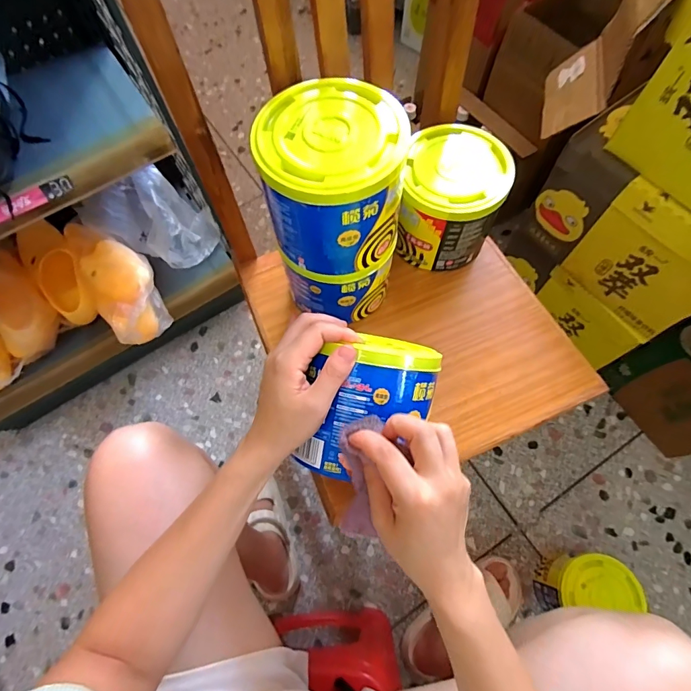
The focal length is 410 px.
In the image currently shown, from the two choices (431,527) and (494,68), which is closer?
(431,527)

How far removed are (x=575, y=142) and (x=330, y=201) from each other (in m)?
0.500

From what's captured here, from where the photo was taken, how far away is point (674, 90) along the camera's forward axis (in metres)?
0.515

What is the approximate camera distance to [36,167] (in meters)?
0.607

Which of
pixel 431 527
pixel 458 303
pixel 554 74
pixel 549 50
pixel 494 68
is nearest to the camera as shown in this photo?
pixel 431 527

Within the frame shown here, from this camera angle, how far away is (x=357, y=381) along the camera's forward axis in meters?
0.342

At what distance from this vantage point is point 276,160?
346 millimetres

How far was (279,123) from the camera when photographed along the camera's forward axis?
1.187ft

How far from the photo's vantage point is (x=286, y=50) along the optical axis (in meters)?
0.380

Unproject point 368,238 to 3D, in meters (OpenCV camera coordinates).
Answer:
(0.022, -0.101, 0.393)

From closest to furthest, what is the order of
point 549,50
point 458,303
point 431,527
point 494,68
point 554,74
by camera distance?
point 431,527, point 458,303, point 554,74, point 549,50, point 494,68

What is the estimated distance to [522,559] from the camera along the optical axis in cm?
80.6

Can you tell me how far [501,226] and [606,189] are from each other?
43.7cm

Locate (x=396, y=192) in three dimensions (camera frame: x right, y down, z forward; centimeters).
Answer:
(4.6, -13.7, 37.7)

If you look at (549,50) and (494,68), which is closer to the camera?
(549,50)

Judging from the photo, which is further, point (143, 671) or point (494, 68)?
point (494, 68)

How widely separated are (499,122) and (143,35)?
0.826 m

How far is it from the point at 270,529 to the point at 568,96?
86.9 centimetres

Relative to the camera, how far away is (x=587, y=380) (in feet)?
1.645

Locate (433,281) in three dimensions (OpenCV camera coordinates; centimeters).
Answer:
(12.0, -8.7, 56.9)

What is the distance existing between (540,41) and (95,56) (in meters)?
0.792

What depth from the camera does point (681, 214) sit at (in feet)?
1.899
